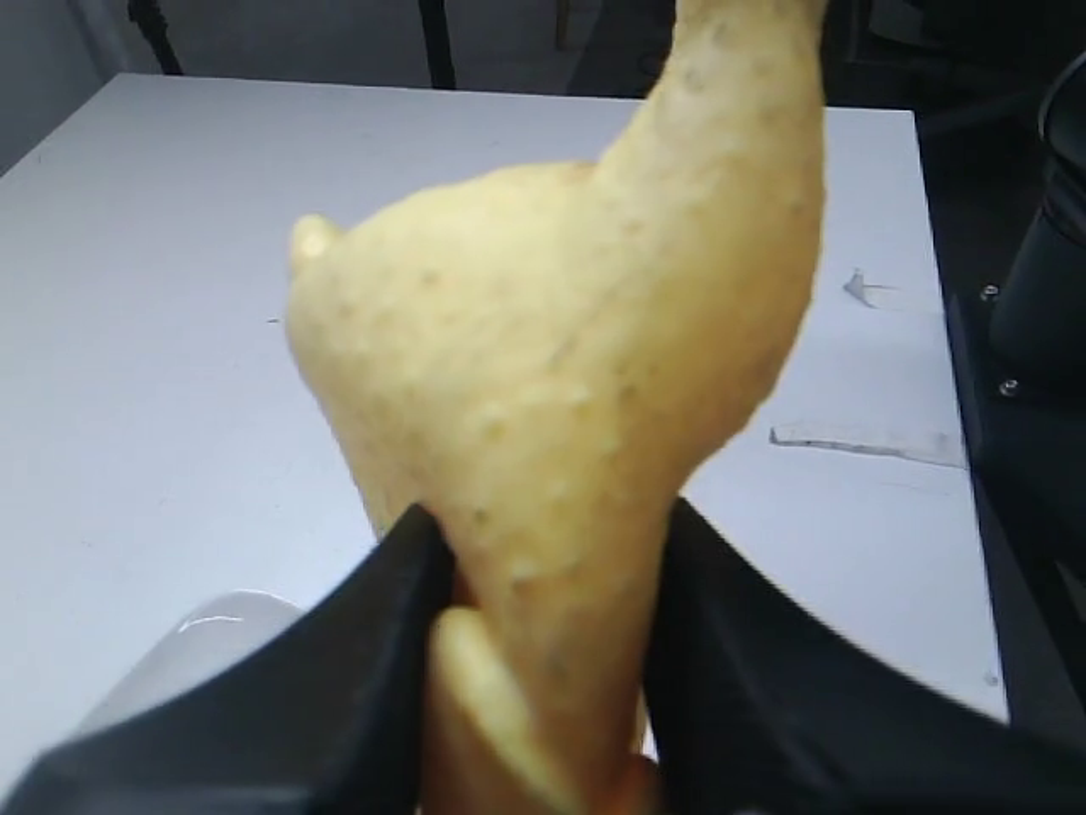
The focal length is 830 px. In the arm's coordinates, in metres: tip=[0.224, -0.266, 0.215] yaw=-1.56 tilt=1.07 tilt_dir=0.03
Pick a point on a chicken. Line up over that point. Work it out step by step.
Chicken: pixel (576, 374)
Where the gripper would land: (551, 592)
Gap right in the image ~ 0.004 m
Gap up in the image ~ 0.007 m
Image right, in the arm's axes = (cos(yaw), sin(yaw)) = (cos(-1.56), sin(-1.56)) = (0.011, -1.000)
Image up, in the arm's axes = (-sin(yaw), cos(yaw)) = (1.000, 0.011)
Move = gap right * image right + gap up * image up = 0.004 * (0.011, -1.000) + 0.007 * (1.000, 0.011) = (0.007, -0.004) m
Target = tip + move = (0.224, -0.266) + (0.007, -0.004) = (0.231, -0.270) m
Length of the move = sqrt(0.007**2 + (-0.004)**2) = 0.008 m
Lined up before moving (within 0.02 m)? 0.008 < 0.02, so yes
